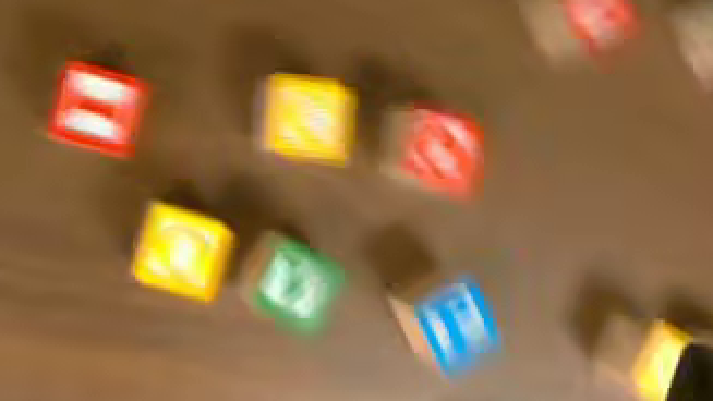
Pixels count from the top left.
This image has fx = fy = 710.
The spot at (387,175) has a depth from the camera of 333 mm.
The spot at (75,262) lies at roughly 289 mm from the camera.
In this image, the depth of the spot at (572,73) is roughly 363 mm.
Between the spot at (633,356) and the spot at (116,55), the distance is 276 mm.
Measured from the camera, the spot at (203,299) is 308 mm away.
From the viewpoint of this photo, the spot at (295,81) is 285 mm away.
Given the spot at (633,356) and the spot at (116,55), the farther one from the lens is the spot at (633,356).
